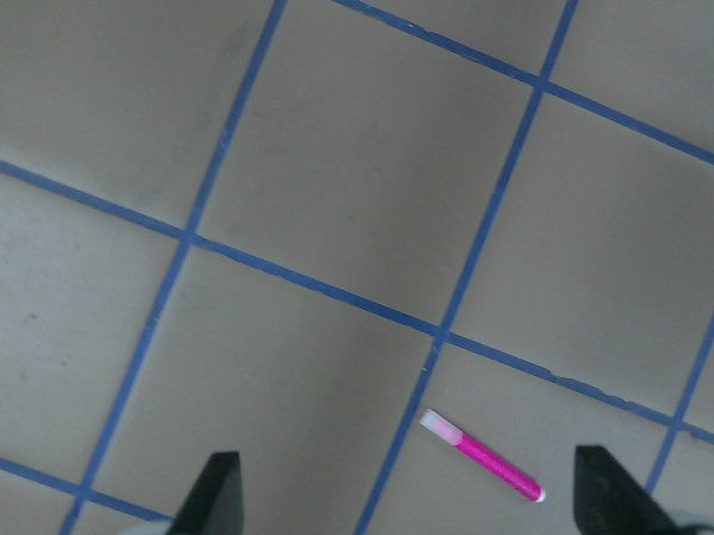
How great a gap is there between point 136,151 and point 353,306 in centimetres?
22.7

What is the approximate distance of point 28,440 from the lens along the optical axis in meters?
0.471

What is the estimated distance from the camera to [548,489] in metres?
0.503

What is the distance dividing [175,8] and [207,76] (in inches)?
2.41

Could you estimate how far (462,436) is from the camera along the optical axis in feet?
1.598

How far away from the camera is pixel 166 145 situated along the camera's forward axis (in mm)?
466

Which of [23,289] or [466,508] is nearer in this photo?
[23,289]

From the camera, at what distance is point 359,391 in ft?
1.599

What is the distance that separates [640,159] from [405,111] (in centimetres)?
21.8

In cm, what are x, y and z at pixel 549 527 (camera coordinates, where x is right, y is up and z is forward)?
(17.8, -24.0, 50.5)

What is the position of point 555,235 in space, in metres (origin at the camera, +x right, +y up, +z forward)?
(0.178, 0.029, 0.492)

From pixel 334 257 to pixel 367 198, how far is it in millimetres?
59

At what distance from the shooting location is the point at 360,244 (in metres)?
0.481

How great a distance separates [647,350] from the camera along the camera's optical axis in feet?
1.650

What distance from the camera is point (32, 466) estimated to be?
47.3 centimetres

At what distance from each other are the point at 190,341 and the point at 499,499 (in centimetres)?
31.3

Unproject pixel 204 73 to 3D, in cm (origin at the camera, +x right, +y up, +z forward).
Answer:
(-12.9, 16.4, 46.5)

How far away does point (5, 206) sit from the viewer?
46.0 centimetres

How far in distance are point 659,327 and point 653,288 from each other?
37 mm

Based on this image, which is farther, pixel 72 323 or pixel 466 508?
pixel 466 508
